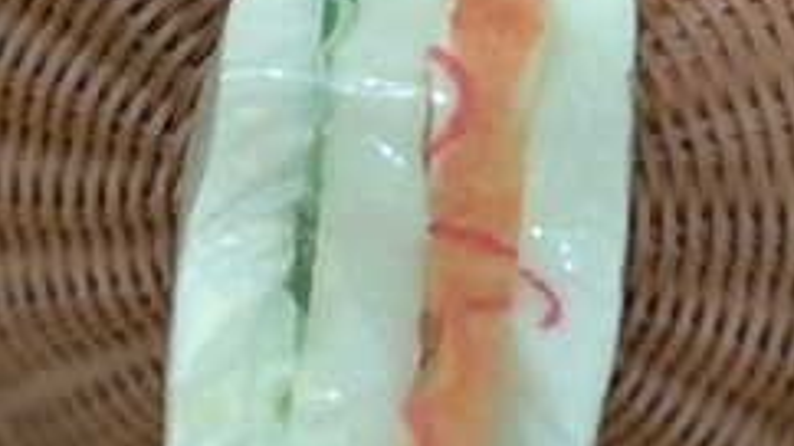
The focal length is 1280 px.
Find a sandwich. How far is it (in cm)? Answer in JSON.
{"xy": [398, 303], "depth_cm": 13.8}
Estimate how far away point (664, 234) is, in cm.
25.4
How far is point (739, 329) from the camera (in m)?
0.258
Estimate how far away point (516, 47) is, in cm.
14.9
